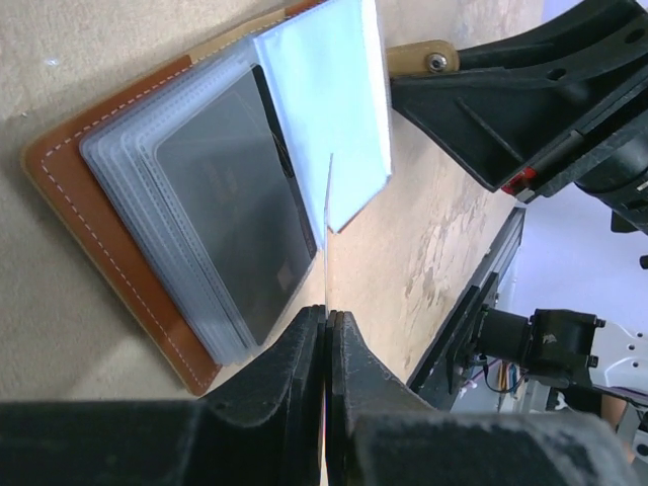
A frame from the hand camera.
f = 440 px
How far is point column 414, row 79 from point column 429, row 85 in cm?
0.8 cm
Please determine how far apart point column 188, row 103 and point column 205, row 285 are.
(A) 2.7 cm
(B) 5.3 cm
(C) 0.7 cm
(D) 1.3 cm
(B)
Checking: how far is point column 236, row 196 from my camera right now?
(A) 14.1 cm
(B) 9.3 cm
(A)
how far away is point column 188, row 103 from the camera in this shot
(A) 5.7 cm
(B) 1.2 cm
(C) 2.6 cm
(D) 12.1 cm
(D)
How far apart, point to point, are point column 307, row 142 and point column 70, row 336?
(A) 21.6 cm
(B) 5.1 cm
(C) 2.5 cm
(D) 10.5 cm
(D)
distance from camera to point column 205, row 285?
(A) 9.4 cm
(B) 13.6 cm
(B)
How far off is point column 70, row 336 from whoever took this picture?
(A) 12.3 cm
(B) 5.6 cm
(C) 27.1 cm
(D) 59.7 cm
(A)
